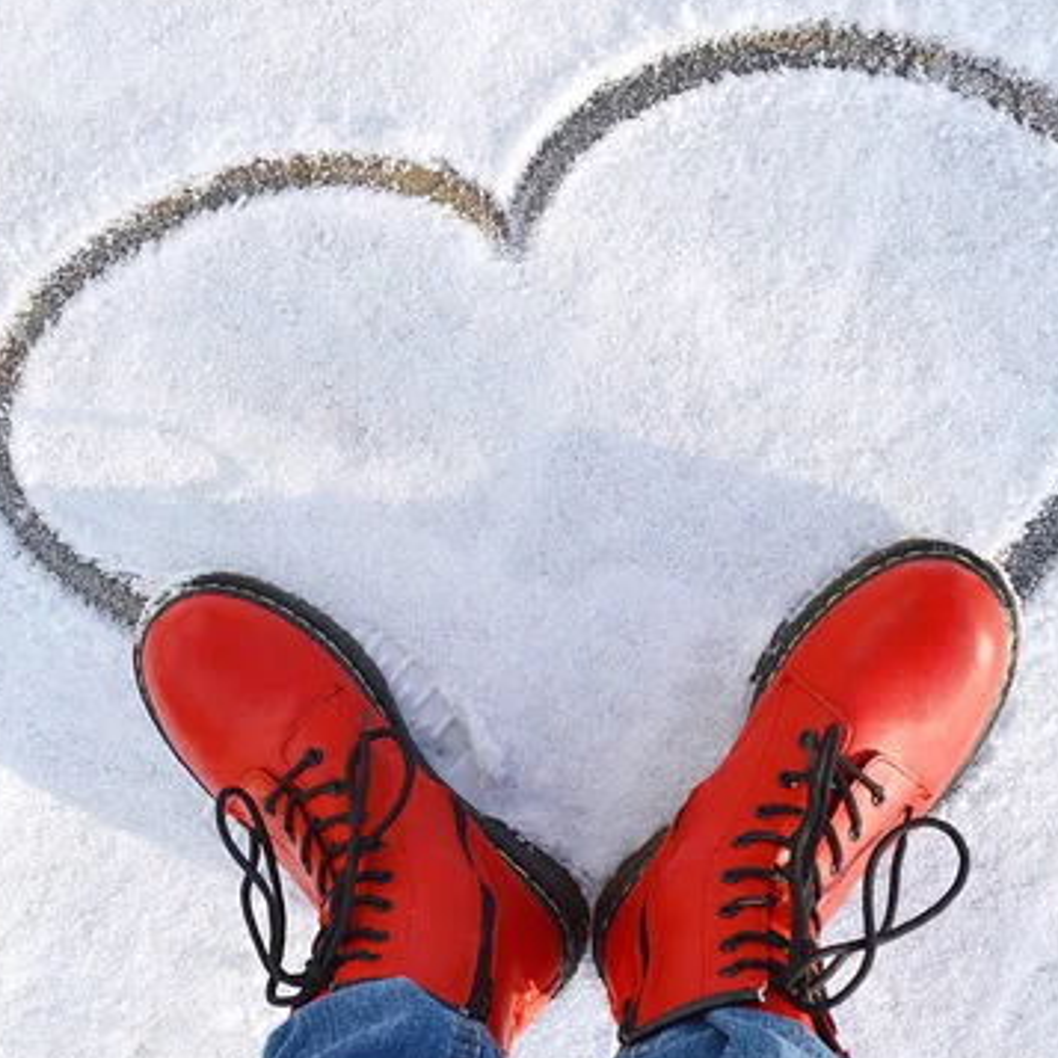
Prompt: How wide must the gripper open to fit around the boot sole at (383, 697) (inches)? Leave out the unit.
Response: 3.9

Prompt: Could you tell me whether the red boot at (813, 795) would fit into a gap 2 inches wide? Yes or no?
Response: no

